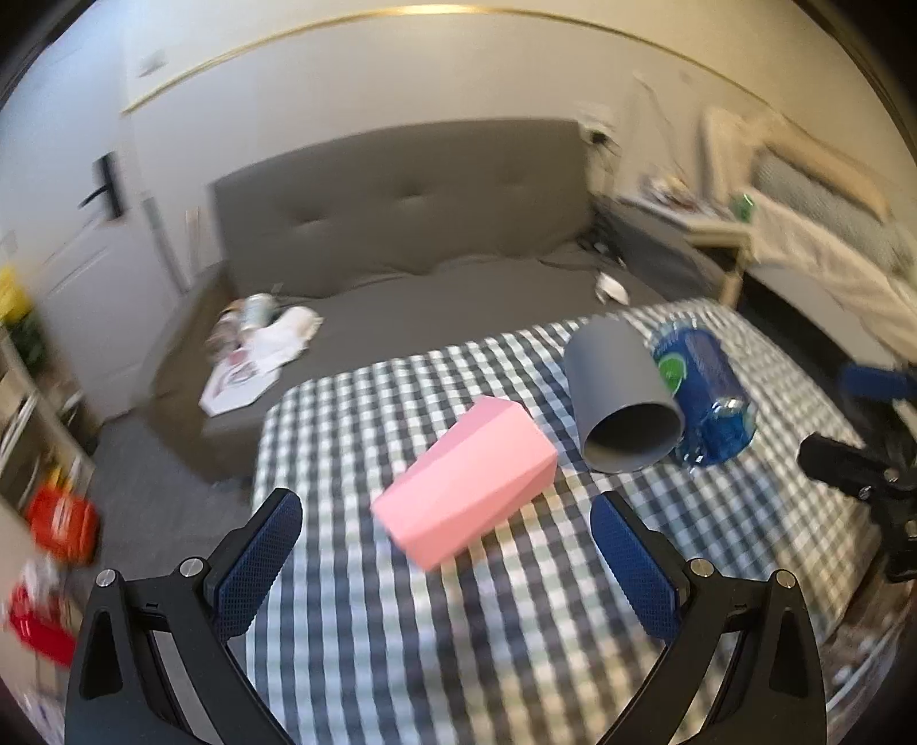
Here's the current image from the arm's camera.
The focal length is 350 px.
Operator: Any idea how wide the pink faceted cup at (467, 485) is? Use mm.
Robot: ~58 millimeters.
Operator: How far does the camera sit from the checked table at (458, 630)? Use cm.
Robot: ~15.9 centimeters.
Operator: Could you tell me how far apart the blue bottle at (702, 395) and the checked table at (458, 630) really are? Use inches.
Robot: ~8.2 inches.
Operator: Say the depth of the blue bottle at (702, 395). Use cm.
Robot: ~18.7 centimeters.
